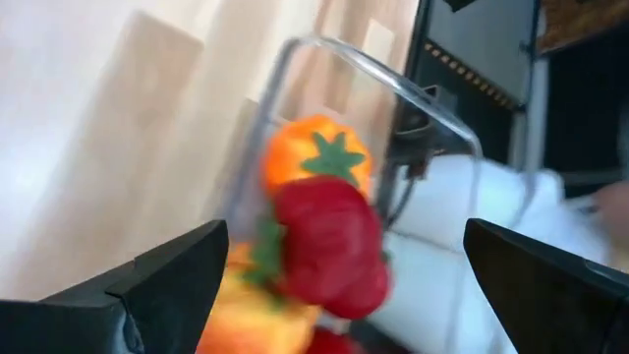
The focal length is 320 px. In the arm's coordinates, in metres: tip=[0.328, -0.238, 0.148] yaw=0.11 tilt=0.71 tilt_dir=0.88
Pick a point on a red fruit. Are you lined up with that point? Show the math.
Red fruit: at (329, 247)
Spot straight below the gripper: (267, 229)
Offset right in the picture ~ 0.022 m
Offset up in the picture ~ -0.008 m
Picture right, in the arm's axes = (cos(yaw), sin(yaw)) = (cos(0.11), sin(0.11)) = (0.994, 0.110)
Picture up, in the arm's axes = (-sin(yaw), cos(yaw)) = (-0.110, 0.994)
Move = offset right * picture right + offset up * picture up = 0.022 * (0.994, 0.110) + (-0.008) * (-0.110, 0.994) = (0.023, -0.006) m
Goal = tip + move = (0.328, -0.238) + (0.023, -0.006) = (0.351, -0.244) m
Length of the move = sqrt(0.023**2 + (-0.006)**2) = 0.024 m
Lined up (within 0.02 m)? 0.024 >= 0.02, so no
